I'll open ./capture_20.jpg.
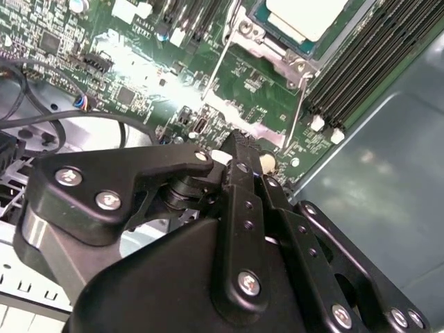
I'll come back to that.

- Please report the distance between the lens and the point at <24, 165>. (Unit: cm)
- 21.3 cm
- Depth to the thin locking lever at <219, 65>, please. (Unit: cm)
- 19.3 cm
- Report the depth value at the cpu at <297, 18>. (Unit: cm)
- 17.1 cm
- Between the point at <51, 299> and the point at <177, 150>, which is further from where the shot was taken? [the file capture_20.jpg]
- The point at <51, 299>
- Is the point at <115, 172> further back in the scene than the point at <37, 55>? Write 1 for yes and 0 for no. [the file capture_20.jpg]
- 0
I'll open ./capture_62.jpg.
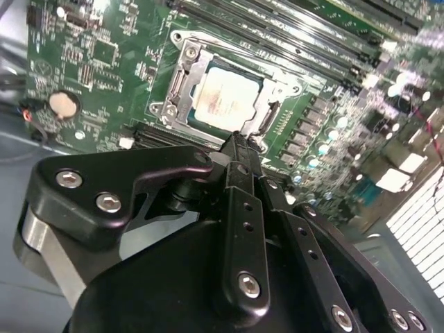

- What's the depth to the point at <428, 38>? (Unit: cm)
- 18.9 cm
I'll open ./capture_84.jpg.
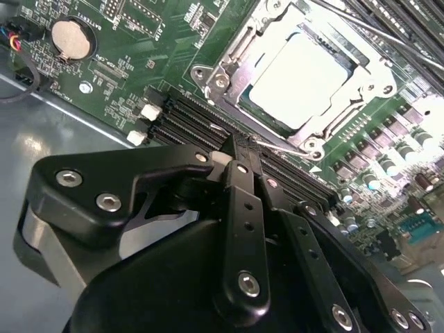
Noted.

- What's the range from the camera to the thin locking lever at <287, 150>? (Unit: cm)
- 18.2 cm
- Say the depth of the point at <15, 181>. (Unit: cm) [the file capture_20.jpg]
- 19.9 cm
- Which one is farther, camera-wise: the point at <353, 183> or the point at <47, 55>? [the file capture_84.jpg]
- The point at <353, 183>
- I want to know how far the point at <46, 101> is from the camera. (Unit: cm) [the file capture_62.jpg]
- 21.3 cm
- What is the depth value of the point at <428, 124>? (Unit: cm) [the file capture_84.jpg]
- 16.9 cm
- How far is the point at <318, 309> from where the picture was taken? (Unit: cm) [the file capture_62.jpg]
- 6.5 cm
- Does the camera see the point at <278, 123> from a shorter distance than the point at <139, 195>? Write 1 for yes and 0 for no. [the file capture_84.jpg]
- 0
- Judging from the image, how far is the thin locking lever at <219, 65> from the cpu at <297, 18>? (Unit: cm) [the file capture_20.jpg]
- 5.9 cm
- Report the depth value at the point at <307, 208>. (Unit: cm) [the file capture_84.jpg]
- 11.9 cm
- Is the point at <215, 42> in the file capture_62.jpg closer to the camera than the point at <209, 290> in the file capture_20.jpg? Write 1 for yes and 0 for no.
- 0
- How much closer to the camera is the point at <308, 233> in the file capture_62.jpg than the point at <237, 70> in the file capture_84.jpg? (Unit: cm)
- 5.5 cm
